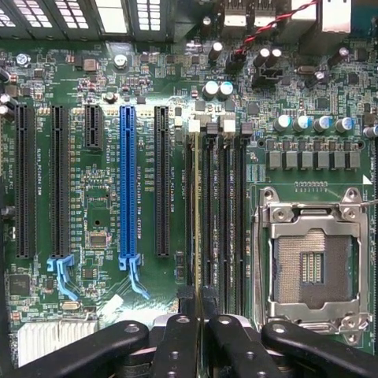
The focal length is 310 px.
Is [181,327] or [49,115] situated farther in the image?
[49,115]

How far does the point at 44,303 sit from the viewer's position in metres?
0.186

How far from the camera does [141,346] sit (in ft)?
0.295

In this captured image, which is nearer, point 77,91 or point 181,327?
point 181,327

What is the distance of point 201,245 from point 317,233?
7.5 centimetres

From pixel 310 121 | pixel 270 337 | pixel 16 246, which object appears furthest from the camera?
pixel 310 121

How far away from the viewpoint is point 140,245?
19.2 centimetres

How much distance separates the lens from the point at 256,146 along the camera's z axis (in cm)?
20.0

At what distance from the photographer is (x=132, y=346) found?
0.087 m

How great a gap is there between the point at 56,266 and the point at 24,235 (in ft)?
0.092

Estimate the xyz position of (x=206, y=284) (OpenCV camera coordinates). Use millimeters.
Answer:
(11, 59, 193)

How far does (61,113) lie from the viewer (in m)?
0.183

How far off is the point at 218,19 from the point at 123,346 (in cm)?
18.6

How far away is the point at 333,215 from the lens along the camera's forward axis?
201 mm

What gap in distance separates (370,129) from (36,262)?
22.7 cm

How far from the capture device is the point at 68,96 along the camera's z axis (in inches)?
7.46

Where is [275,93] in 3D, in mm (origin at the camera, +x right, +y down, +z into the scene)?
(55, -62, 202)
